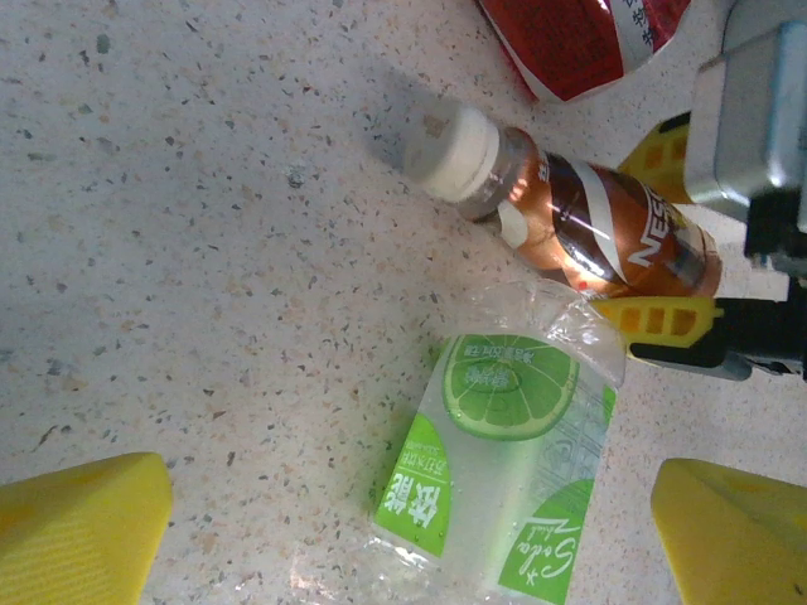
> From the viewpoint of someone facing the lens, which side is the bottle @ (x=595, y=230) on when compared to the white cap @ (x=452, y=148), left or right?
(A) left
(B) right
A
> Sorting detections by x ascending, would the bottle @ (x=595, y=230) come before or after an object sitting exactly at the image centre?
(A) before
(B) after
B
